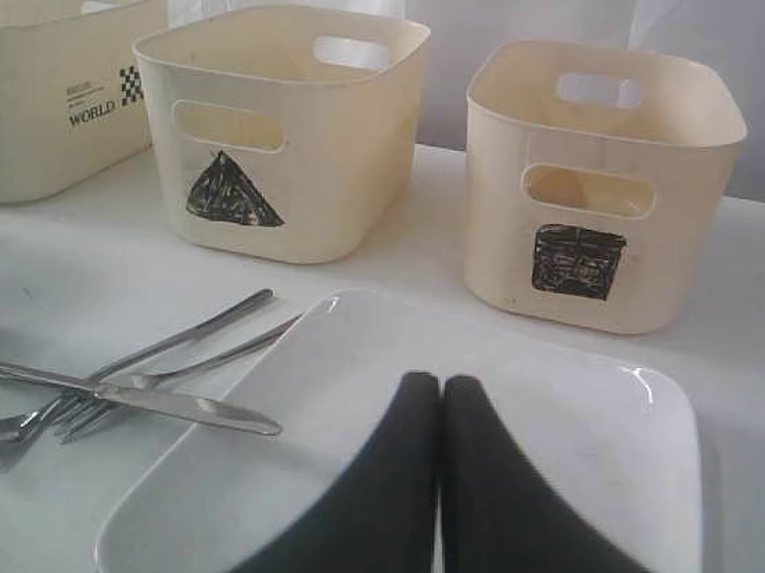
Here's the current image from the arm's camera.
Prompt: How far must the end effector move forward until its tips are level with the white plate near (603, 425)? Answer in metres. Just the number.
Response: 0.211

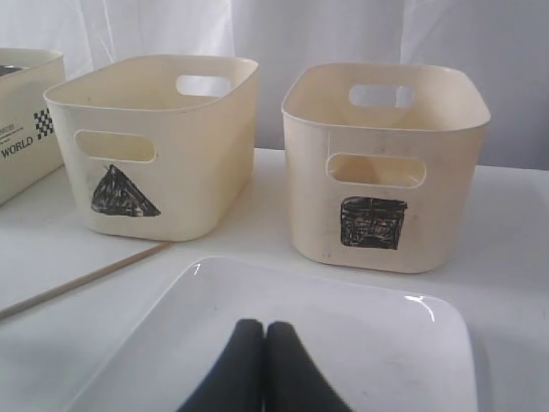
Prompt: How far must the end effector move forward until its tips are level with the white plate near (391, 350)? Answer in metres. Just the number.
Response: 0.208

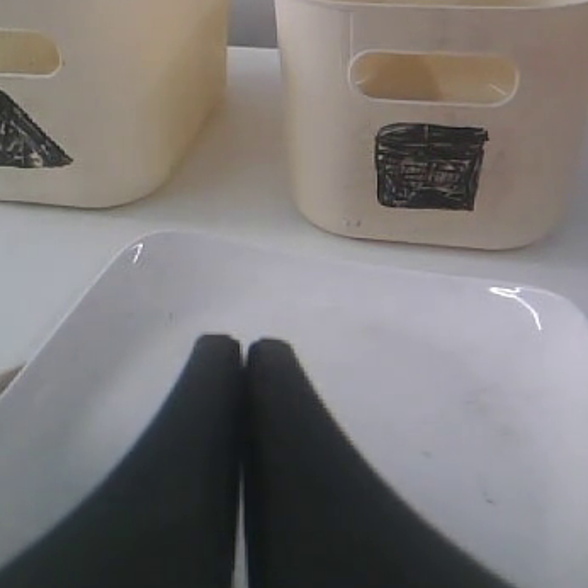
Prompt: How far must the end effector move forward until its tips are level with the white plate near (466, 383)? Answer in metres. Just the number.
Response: 0.207

